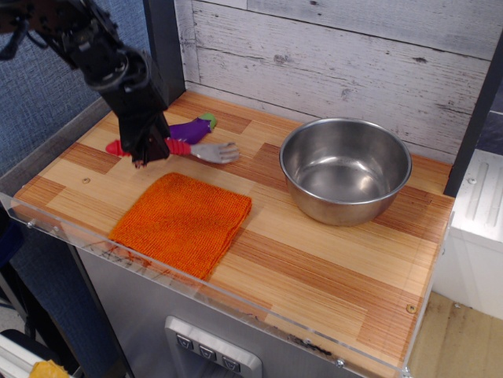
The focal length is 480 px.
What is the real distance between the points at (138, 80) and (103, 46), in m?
0.04
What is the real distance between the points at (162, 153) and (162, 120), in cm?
3.9
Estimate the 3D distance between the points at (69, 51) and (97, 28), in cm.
2.8
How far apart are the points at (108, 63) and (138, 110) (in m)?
0.05
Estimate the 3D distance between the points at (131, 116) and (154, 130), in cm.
2.5
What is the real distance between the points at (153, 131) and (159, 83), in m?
0.05
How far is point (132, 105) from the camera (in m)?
0.41
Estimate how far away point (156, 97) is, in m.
0.41
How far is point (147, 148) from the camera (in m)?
0.44
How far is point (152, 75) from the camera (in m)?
0.40
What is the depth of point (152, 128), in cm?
43.3
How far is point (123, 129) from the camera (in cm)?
41.7
